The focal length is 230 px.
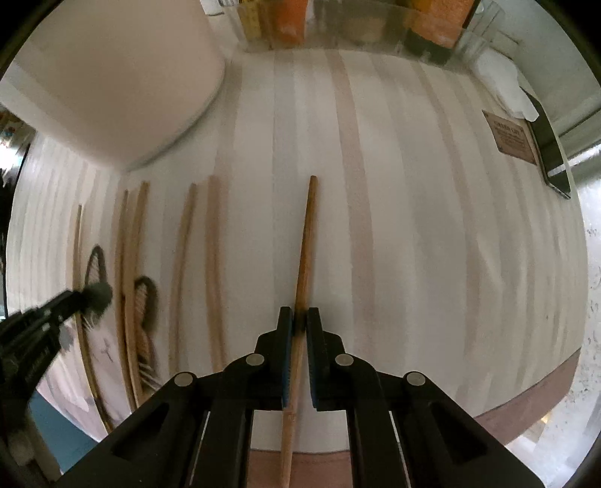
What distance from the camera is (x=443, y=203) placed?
0.136 meters

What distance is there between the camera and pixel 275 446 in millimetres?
128

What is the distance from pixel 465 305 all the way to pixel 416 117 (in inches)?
5.77

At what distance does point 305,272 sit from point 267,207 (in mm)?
48

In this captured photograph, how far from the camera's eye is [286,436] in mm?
126

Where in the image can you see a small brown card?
(511,136)

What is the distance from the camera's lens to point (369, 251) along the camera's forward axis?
5.39 inches

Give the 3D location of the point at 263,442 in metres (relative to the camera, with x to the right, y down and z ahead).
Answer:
(-0.026, 0.138, 0.129)

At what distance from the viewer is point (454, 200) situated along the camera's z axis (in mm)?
135

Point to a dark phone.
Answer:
[550, 149]

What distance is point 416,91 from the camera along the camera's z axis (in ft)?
0.471

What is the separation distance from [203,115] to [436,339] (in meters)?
0.242

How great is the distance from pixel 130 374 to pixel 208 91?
232 millimetres

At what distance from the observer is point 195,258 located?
0.143 meters

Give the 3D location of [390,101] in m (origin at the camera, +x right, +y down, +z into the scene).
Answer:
(0.073, -0.124, 0.144)

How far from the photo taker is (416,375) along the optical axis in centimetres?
6.2
